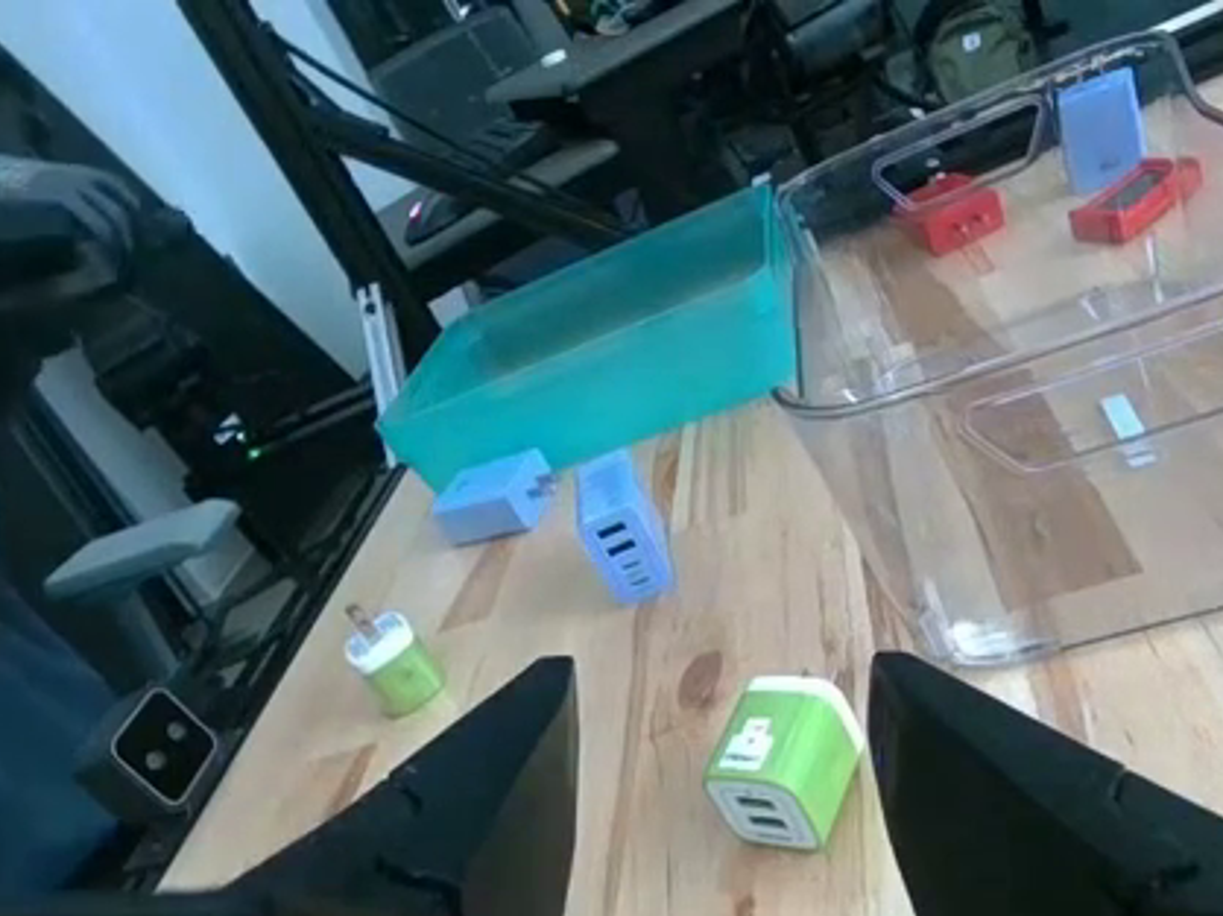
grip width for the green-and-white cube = 3.7 centimetres
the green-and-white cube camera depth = 25.8 centimetres
